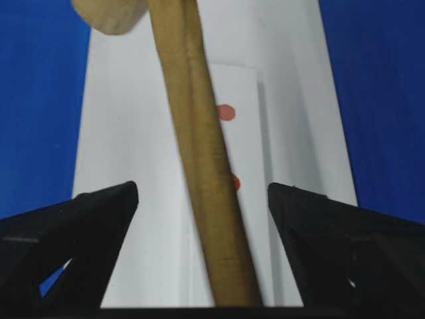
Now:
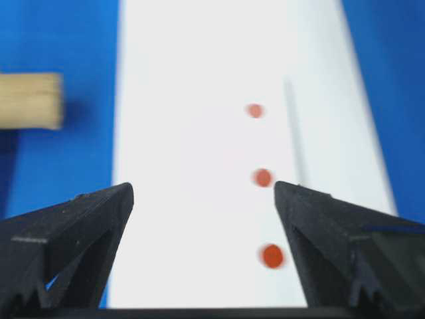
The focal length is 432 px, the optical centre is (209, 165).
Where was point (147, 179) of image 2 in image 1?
[108, 177]
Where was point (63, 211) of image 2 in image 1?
on the gripper
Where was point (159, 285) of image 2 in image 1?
[112, 287]
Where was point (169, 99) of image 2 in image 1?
[138, 95]
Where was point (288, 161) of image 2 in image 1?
[254, 166]
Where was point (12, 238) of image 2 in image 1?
on the gripper
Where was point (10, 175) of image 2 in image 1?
out of view
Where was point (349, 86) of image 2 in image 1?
[325, 91]
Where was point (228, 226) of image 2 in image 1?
[188, 230]
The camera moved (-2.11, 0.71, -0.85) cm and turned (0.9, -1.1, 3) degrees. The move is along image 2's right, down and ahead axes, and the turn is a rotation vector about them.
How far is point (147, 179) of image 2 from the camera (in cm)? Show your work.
Match in image 1: (108, 177)
Lens distortion: small
Corrected for the turn = (108, 177) rotated by (-0.9, 1.1, -3) degrees = (118, 189)
Parallax in x = 118 - 147 = -29 px
Pixels from centre = 118 - 209 = -91 px
Depth = (focal length × move right - pixels from centre × move ahead) / parallax = (432 × (-2.11) - (-91) × (-0.85)) / (-29) = (-911.52 - 77.35) / (-29) = -988.87 / (-29) = 34.1 cm
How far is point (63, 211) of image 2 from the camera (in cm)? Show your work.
Match in image 1: it moves with the camera, so can't triangulate
Estimated depth ≈ 10.9 cm
